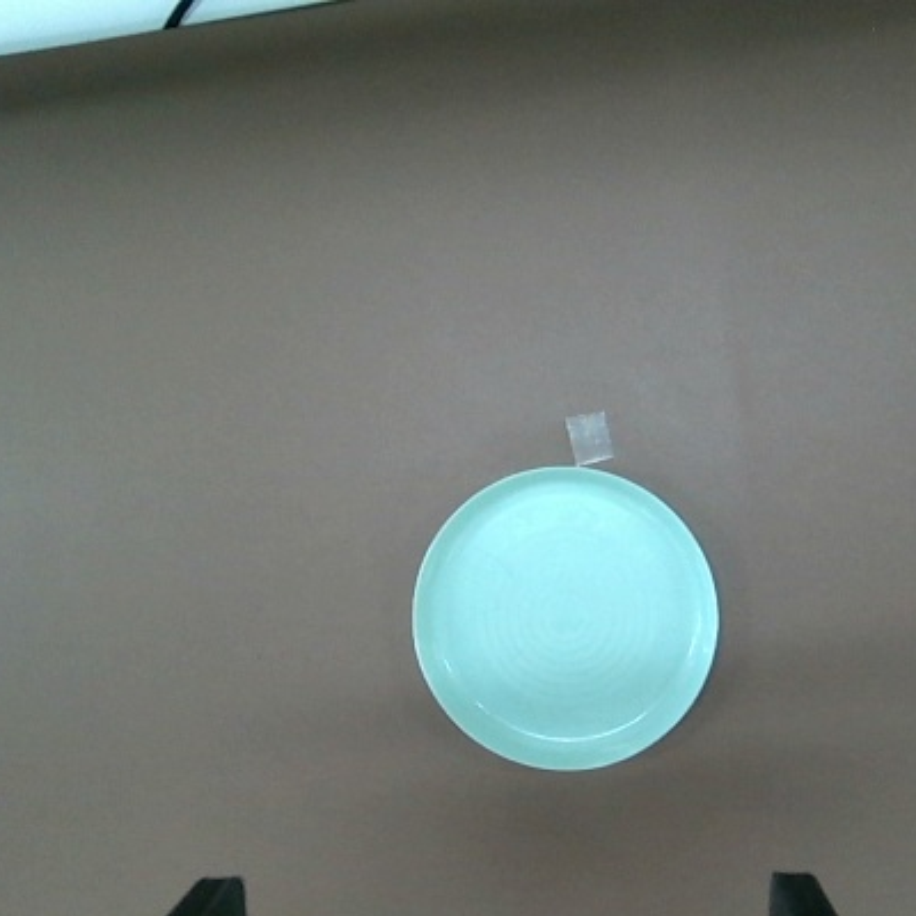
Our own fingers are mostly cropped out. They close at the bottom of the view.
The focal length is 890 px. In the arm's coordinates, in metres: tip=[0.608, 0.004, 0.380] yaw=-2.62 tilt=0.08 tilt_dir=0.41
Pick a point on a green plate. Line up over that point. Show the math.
Green plate: at (564, 589)
Spot straight below the gripper: (596, 611)
Error right in the image ≈ -0.019 m
Error up in the image ≈ 0.013 m
Image right, in the arm's axes = (cos(yaw), sin(yaw)) = (cos(-2.62), sin(-2.62)) = (-0.867, -0.498)
Image up, in the arm's axes = (-sin(yaw), cos(yaw)) = (0.498, -0.867)
Move = error right × image right + error up × image up = -0.019 × (-0.867, -0.498) + 0.013 × (0.498, -0.867) = (0.023, -0.002) m
Target = tip + move = (0.608, 0.004) + (0.023, -0.002) = (0.631, 0.002) m
Distance to move = √(0.023² + (-0.002)²) = 0.023 m
Lined up to begin with (within 0.02 m)? 0.023 ≥ 0.02, so no
